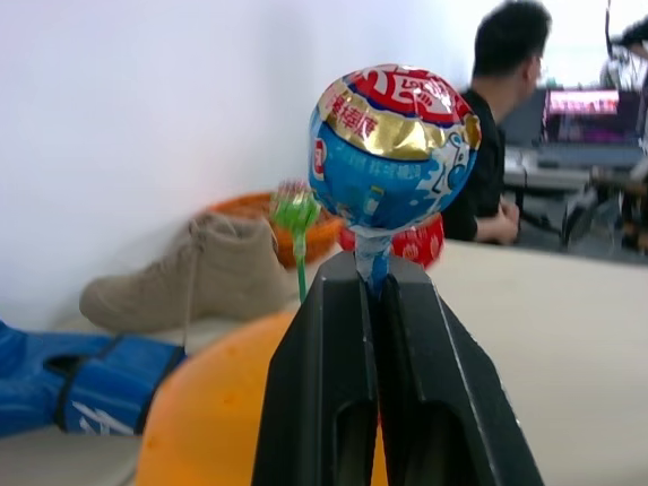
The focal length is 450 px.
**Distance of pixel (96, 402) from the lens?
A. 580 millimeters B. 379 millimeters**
B

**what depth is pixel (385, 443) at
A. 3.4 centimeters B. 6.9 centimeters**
B

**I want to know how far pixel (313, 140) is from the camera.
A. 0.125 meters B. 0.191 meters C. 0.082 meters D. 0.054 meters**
C

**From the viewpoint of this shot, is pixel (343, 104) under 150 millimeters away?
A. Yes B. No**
A

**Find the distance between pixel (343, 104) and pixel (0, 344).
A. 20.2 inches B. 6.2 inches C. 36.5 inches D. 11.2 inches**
A

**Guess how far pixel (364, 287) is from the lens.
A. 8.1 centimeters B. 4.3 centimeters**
A

